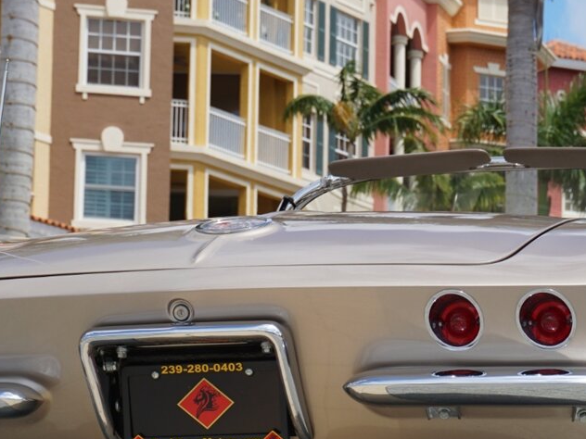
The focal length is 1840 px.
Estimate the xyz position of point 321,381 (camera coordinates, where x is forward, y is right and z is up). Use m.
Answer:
(4.05, 0.06, -0.36)

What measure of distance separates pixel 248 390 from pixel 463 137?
104 feet

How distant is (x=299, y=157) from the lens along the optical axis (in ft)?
159

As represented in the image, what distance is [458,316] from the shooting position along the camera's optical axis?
159 inches

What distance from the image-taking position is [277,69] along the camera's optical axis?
1898 inches

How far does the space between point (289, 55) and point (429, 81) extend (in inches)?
437

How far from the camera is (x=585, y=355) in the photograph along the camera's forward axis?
3944mm

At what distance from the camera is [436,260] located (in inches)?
162

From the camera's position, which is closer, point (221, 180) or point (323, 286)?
point (323, 286)

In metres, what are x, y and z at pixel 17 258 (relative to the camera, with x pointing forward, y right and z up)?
(4.54, -0.67, -0.10)

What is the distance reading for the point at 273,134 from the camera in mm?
47751

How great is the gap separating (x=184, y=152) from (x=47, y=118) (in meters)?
3.70

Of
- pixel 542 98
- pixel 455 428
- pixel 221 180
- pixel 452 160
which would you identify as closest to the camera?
pixel 455 428

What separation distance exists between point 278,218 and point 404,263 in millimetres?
588

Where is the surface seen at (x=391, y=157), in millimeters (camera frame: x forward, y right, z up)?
(5916, 317, 198)

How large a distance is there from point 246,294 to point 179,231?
49 cm

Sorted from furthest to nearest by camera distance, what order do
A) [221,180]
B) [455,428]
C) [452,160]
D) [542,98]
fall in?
[221,180] > [542,98] > [452,160] > [455,428]

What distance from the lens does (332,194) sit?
43.4 metres

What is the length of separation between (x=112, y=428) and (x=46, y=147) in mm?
38717

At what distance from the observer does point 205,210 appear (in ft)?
149

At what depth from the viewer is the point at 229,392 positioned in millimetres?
4140

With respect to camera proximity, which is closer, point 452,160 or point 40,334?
point 40,334

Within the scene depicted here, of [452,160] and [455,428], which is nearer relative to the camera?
[455,428]
